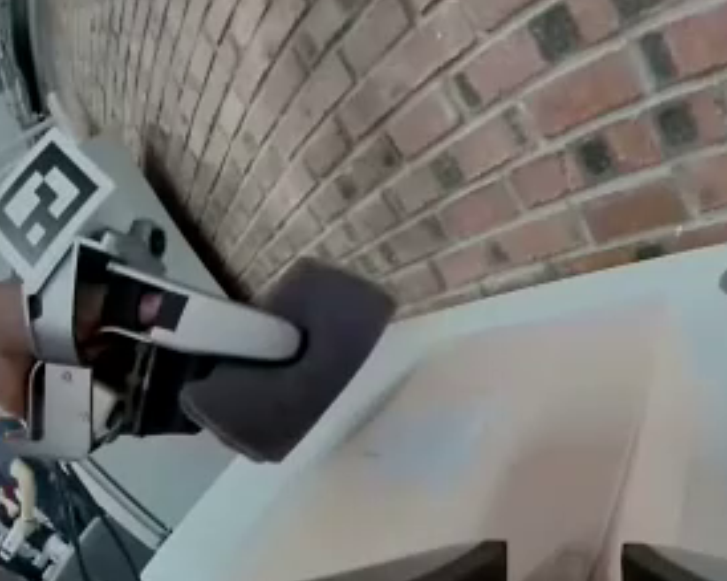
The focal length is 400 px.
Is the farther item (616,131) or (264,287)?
(264,287)

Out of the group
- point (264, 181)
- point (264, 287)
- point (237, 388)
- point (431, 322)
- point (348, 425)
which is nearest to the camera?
point (237, 388)

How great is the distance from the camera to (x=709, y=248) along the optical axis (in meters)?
0.26

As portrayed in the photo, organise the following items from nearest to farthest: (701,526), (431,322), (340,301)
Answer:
(701,526)
(340,301)
(431,322)

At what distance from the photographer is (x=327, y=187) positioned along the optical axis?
66.7cm

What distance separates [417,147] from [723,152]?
34.1 cm

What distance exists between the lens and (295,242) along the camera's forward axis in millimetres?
850

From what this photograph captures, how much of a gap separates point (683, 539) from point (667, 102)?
1.083 feet

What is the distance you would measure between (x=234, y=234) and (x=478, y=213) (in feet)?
2.37

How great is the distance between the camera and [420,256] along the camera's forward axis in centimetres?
60.1

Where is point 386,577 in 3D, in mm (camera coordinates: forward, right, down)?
(84, 0, 66)

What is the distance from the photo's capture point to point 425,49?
1.345ft

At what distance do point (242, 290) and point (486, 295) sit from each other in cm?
86.6

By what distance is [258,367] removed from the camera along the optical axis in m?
0.23

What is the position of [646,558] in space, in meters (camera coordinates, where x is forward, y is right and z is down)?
(0.066, 0.062, 0.066)

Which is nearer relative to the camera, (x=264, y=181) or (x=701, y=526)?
(x=701, y=526)

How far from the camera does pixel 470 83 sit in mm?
392

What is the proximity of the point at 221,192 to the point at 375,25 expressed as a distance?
2.031 feet

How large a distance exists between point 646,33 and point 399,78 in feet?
0.90

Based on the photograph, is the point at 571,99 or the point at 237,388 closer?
the point at 237,388

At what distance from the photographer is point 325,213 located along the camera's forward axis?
2.346 feet

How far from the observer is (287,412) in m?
0.23

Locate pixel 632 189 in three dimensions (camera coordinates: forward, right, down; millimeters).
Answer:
(314, 239, -105)
